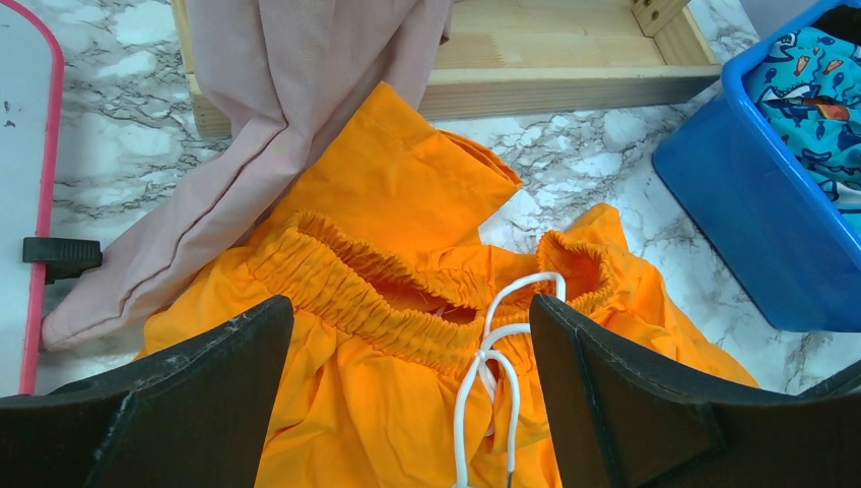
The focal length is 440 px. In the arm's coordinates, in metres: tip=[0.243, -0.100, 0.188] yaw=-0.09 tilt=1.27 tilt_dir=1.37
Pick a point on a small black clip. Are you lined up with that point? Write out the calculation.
Small black clip: at (70, 256)
Where the gripper would land if lowered vertically: (348, 355)
Offset right in the picture: about -0.150 m
Offset up in the picture: about 0.045 m
Picture right, in the arm's axes = (cos(yaw), sin(yaw)) = (cos(-0.09), sin(-0.09)) = (0.996, -0.090)
Picture up, in the arm's axes = (-sin(yaw), cos(yaw)) = (0.090, 0.996)
Move = offset right * picture right + offset up * picture up = -0.150 * (0.996, -0.090) + 0.045 * (0.090, 0.996) = (-0.145, 0.058) m
Target = tip + move = (0.243, -0.100) + (-0.145, 0.058) = (0.098, -0.042) m
Distance to move = sqrt((-0.145)^2 + 0.058^2) = 0.156 m
Lined up (within 0.02 m)? 0.156 >= 0.02, so no
